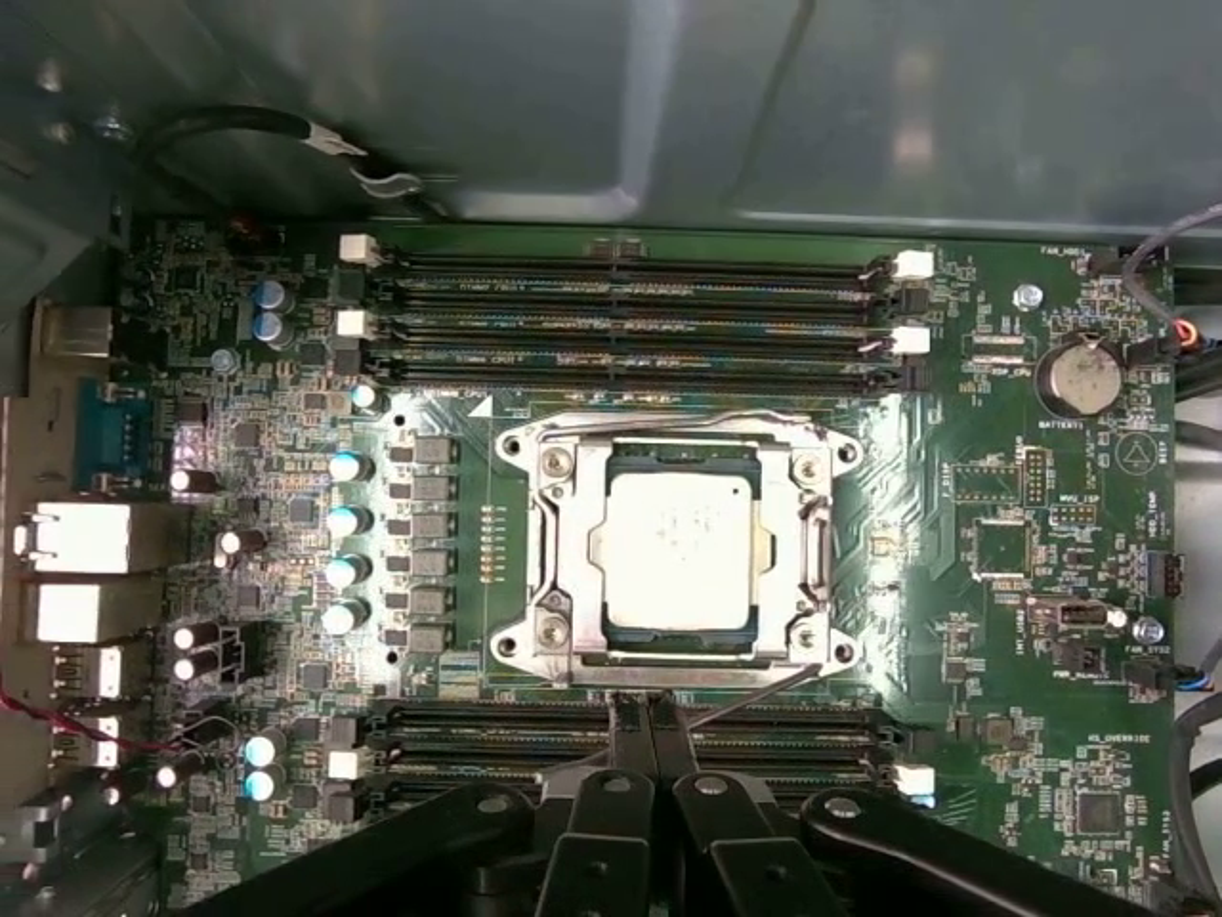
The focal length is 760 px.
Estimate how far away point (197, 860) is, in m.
0.21
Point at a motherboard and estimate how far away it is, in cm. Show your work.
Pixel: (493, 476)
Edge pixels: (161, 563), (1177, 559)
Size in pixels = sqrt((1177 - 161)^2 + (563 - 559)^2) = 1016 px
True size: about 28.4 cm
Distance from the camera = focal length * true size / size in pixels = 760 * 28.4 / 1016 = 21.2 cm
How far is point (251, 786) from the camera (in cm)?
20.4
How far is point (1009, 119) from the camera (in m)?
0.16
